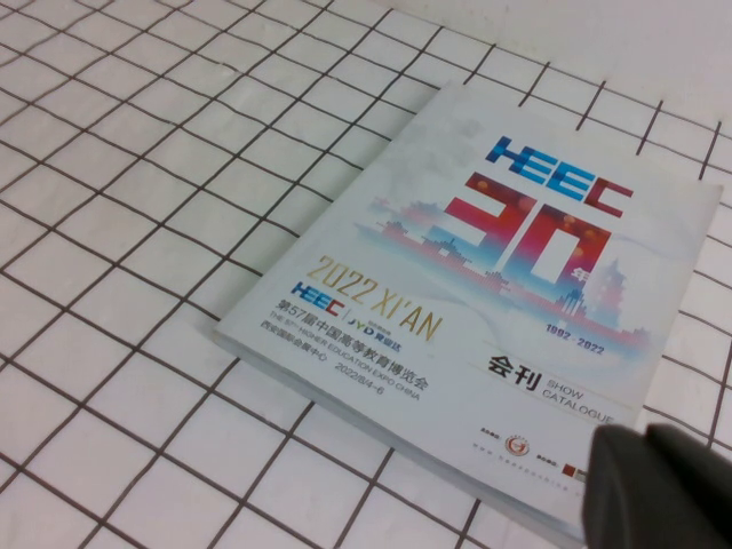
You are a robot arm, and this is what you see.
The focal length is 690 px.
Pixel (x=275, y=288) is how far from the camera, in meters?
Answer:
I'd estimate 0.400 m.
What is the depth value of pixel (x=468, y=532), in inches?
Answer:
That's 13.2 in.
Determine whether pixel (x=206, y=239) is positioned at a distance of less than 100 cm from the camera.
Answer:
Yes
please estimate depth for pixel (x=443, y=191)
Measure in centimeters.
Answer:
Around 46.6 cm.
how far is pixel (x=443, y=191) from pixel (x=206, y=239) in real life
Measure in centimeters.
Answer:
Around 15.9 cm, point to point.
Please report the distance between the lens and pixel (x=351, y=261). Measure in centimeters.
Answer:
Approximately 41.9 cm.
